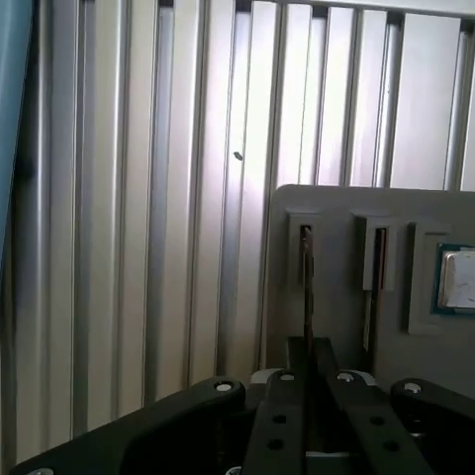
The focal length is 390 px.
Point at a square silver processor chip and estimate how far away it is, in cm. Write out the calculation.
Location: (470, 286)
Endpoints: (467, 309), (474, 248)
Span in pixels = √((474 - 467)² + (309 - 248)²) = 61 px
True span ≈ 3.1 cm
Depth = focal length × true span / span in pixels = 390 × 3.1 / 61 = 19.8 cm
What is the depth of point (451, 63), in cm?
20.4
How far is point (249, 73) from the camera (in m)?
0.20
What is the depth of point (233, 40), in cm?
20.0
